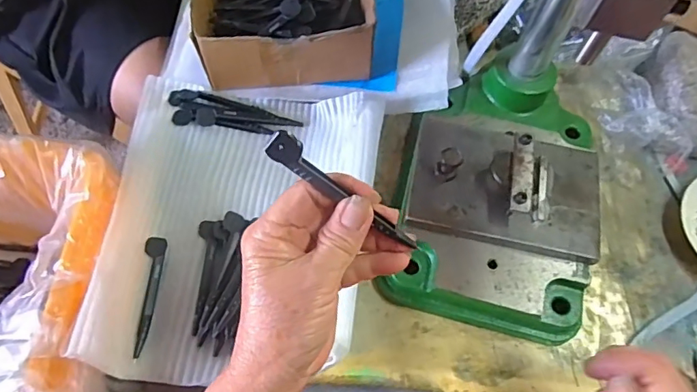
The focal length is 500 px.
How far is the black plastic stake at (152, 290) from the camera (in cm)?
40.5
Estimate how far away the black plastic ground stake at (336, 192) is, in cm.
26.2
